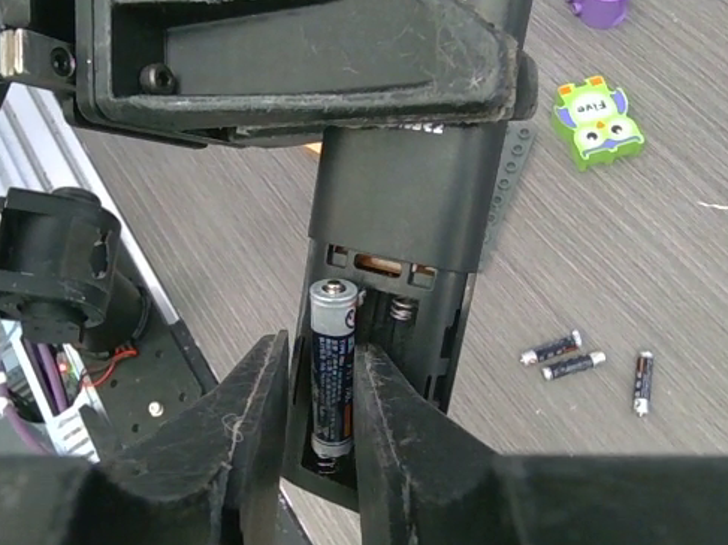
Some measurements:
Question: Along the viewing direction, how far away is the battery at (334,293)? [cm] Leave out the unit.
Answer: 13.5

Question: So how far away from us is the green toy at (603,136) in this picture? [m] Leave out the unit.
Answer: 0.482

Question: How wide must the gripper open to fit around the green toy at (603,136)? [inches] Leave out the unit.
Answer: 2.0

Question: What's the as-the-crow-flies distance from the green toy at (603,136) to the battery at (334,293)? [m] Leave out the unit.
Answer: 0.418

